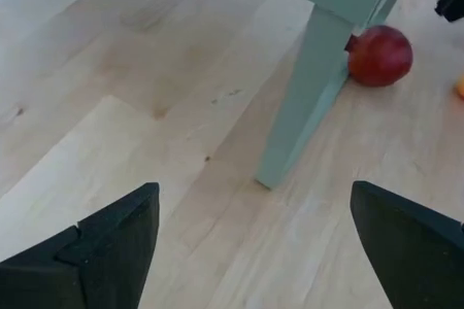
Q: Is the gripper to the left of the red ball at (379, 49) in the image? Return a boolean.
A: true
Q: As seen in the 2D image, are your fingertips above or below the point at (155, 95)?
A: below
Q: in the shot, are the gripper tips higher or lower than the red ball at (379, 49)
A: lower
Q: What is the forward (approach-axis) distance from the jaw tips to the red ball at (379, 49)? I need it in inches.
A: 6.1 in
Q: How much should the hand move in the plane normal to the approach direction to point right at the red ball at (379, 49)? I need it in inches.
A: 4.1 in right / 1.2 in up
